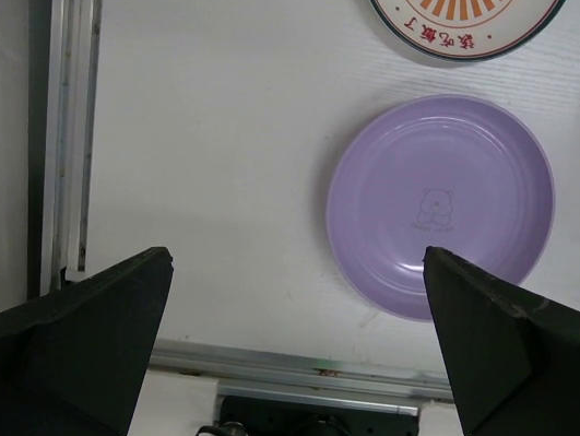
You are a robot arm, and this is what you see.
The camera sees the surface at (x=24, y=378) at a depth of eight centimetres.
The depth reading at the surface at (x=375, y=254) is thirty-eight centimetres.
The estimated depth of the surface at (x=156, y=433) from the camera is forty-three centimetres.
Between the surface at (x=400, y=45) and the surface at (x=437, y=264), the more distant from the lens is the surface at (x=400, y=45).
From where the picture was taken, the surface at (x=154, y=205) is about thirty-eight centimetres away.
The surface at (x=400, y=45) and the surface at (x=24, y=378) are thirty-five centimetres apart.
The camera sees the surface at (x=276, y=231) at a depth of thirty-nine centimetres.
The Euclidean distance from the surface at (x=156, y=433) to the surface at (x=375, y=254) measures twenty-eight centimetres.
